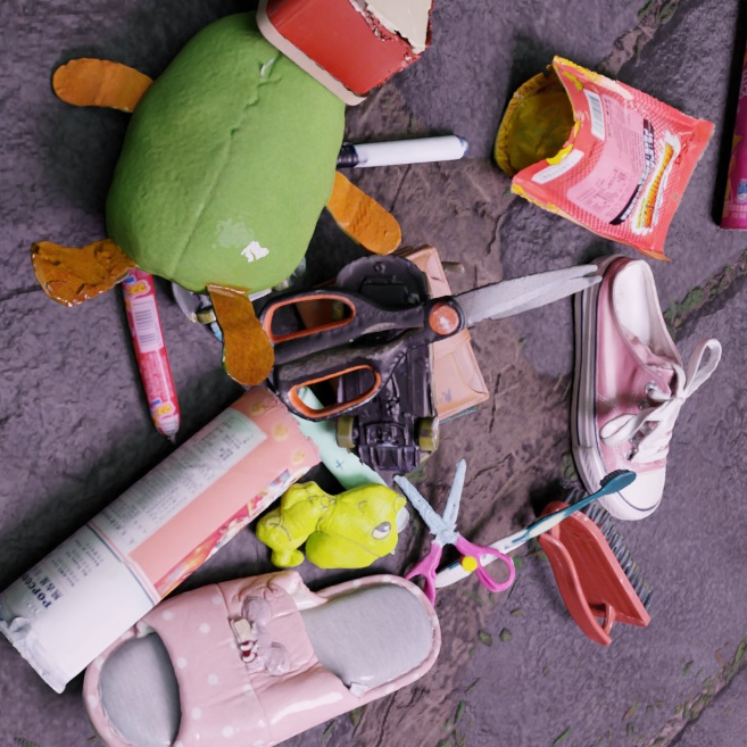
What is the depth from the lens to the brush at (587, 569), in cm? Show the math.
Edges: (547, 529), (610, 644)
Real span parallel to the image plane ≈ 11.3 cm
Apparent span = √((610 − 547)² + (644 − 529)²) = 131 px
Focal length ≈ 1040 px
Distance from the camera = focal length × real span ÷ apparent span = 1040 × 11.3 ÷ 131 = 89.7 cm
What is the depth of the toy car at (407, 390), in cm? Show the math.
Edges: (378, 257), (387, 476)
Real span parallel to the image plane ≈ 14.9 cm
Apparent span = √((387 − 378)² + (476 − 257)²) = 219 px
Distance from the camera = focal length × real span ÷ apparent span = 1040 × 14.9 ÷ 219 = 70.8 cm
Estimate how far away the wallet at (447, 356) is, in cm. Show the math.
Edges: (401, 249), (484, 403)
Real span parallel to the image plane ≈ 12.6 cm
Apparent span = √((484 − 401)² + (403 − 249)²) = 175 px
Distance from the camera = focal length × real span ÷ apparent span = 1040 × 12.6 ÷ 175 = 74.9 cm
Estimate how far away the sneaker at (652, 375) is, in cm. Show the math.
Edges: (642, 259), (637, 520)
Real span parallel to the image plane ≈ 22.2 cm
Apparent span = √((642 − 637)² + (520 − 259)²) = 261 px
Distance from the camera = focal length × real span ÷ apparent span = 1040 × 22.2 ÷ 261 = 88.5 cm
